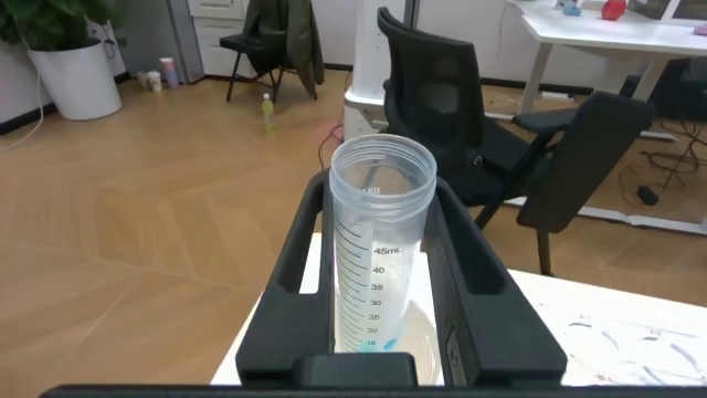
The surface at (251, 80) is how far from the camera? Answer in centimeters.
270.9 centimeters
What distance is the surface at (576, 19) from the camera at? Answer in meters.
1.374 meters
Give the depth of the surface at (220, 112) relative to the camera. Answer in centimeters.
229.4 centimeters
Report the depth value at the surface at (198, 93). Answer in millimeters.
2528 millimeters
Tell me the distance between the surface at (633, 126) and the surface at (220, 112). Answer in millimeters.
2140 millimeters
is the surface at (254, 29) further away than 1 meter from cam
yes
